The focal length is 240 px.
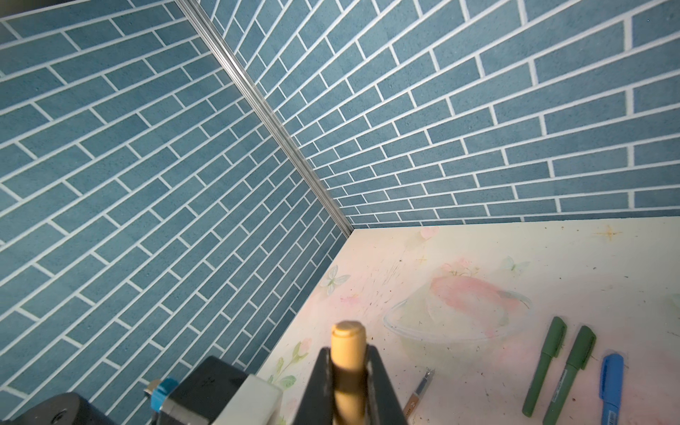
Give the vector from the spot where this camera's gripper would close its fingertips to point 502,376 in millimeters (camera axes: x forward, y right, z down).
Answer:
(256, 229, 160)

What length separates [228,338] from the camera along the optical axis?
65.2 centimetres

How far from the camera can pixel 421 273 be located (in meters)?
0.571

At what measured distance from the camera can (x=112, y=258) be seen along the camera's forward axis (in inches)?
19.95

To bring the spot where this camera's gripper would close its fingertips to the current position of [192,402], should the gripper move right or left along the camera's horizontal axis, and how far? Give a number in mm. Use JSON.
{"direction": "left", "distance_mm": 66}

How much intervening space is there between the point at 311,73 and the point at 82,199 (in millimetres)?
539

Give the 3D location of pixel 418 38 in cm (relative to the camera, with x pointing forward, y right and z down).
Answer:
(40.5, 12.2, -29.2)

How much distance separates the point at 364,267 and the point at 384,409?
25.60 inches

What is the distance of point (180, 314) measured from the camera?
581mm

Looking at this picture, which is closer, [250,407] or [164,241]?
[250,407]

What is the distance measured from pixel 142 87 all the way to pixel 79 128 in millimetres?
150

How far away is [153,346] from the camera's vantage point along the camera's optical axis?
21.47 inches

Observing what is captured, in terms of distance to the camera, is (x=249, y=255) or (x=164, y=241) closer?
(x=164, y=241)

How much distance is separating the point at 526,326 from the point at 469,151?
310mm

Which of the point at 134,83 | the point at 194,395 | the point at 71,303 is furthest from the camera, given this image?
the point at 134,83

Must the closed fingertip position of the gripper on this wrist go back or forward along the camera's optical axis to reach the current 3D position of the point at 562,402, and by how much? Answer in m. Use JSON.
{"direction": "forward", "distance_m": 0.202}

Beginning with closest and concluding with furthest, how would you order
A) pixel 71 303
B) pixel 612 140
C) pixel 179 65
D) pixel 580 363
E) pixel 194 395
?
1. pixel 194 395
2. pixel 580 363
3. pixel 612 140
4. pixel 71 303
5. pixel 179 65

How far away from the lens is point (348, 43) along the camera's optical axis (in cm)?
47.4

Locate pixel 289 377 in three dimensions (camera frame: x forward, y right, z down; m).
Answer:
(0.572, -0.136, 0.346)

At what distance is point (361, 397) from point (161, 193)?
2.191ft

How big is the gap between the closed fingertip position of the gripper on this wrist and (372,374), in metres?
0.021

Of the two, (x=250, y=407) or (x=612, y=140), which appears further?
(x=612, y=140)

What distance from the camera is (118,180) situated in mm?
518

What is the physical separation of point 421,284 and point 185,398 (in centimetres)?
51.0

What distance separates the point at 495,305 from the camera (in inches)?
16.80

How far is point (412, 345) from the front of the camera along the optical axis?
0.460 metres

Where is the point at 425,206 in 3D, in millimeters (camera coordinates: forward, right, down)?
(654, 217, -41)
